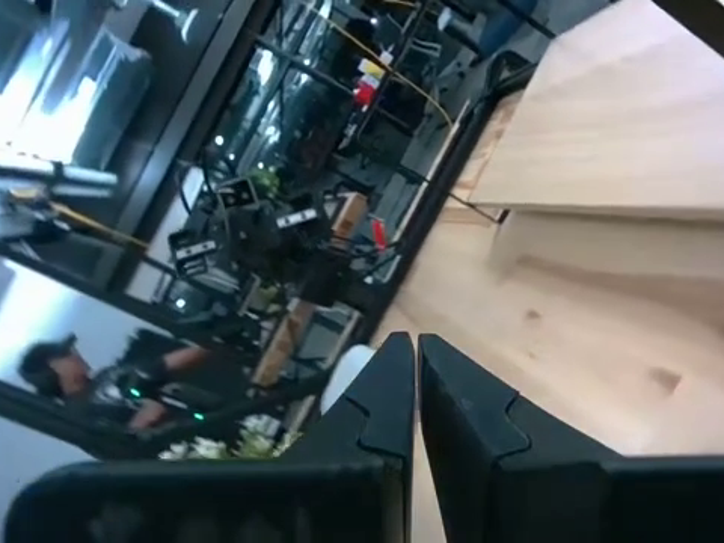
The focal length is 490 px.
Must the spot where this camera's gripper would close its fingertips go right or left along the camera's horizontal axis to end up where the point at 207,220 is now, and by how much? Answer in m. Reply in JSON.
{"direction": "left", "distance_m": 0.201}

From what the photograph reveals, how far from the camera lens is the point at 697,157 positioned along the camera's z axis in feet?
0.789

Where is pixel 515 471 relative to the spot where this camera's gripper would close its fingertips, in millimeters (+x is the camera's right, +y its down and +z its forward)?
(3, 5, -53)

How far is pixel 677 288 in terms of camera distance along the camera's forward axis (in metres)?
0.270

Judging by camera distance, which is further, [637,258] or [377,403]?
[637,258]

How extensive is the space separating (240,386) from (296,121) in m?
3.078

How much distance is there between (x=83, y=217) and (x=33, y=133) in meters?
1.212

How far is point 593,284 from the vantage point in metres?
0.340

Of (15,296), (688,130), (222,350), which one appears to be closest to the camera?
(688,130)

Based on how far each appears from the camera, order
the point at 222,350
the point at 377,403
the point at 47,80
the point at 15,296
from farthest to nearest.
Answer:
the point at 47,80
the point at 15,296
the point at 222,350
the point at 377,403

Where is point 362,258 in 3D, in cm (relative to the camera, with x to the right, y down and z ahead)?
(0.2, -2.1, 79.3)

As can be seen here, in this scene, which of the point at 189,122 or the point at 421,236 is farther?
the point at 189,122

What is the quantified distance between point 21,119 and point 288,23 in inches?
87.79

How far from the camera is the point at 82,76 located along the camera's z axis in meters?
3.570

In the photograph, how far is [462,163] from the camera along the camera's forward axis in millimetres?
745

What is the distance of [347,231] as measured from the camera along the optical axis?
5.754ft

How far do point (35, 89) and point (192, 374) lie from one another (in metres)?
2.354

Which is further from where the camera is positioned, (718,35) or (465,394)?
(718,35)

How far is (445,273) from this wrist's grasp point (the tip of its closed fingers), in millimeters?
505

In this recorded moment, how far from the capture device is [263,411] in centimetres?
74.5

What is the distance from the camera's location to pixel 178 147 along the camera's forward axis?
4.457 meters

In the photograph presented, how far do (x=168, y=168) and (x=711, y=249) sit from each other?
4743mm

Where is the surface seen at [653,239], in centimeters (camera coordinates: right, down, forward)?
(18.7, -2.1, 30.5)

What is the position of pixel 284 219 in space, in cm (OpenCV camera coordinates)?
(-9.2, -6.2, 58.9)

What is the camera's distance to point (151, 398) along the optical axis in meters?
1.990

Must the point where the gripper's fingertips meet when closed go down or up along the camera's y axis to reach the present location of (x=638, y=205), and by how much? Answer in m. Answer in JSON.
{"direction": "up", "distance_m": 0.054}

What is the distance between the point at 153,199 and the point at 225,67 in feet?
4.464
